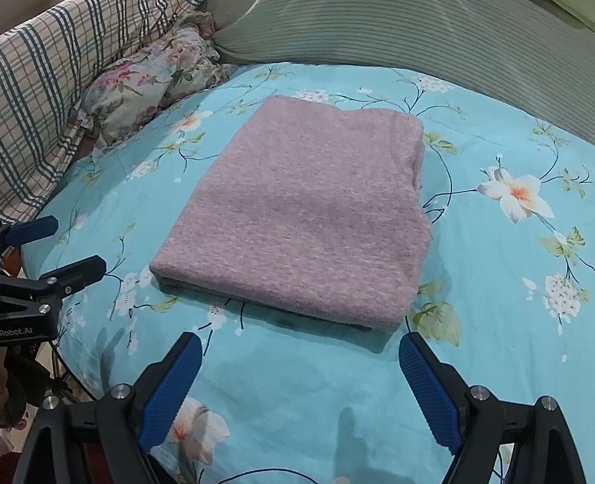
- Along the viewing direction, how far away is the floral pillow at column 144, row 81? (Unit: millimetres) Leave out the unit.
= 496
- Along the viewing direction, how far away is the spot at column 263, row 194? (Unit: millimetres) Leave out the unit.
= 249
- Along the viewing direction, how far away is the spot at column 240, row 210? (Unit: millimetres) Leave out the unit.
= 246
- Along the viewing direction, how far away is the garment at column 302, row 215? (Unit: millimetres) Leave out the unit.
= 230
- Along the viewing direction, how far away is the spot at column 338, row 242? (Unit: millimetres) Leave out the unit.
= 211
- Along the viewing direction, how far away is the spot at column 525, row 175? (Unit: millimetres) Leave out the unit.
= 275
